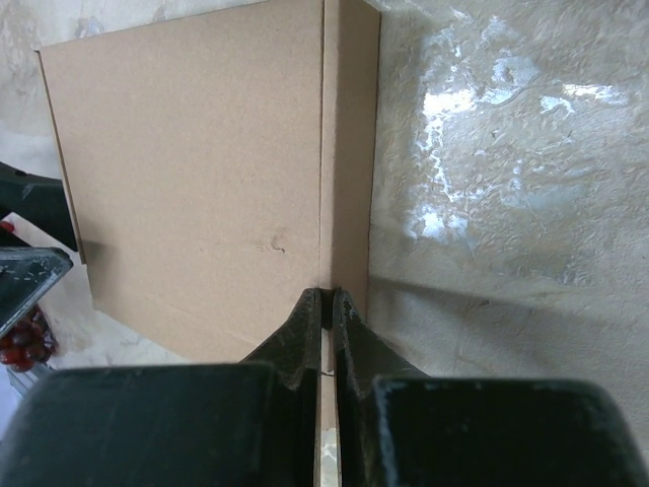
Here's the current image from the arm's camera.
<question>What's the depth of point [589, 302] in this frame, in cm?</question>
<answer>12.0 centimetres</answer>
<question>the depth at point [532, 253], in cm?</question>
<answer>12.7 centimetres</answer>
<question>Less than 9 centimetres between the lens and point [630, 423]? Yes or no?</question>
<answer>no</answer>
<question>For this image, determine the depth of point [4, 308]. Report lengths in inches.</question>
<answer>8.7 inches</answer>
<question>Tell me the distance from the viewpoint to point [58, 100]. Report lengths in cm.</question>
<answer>22.6 centimetres</answer>
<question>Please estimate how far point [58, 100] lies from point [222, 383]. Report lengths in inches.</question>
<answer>10.3 inches</answer>
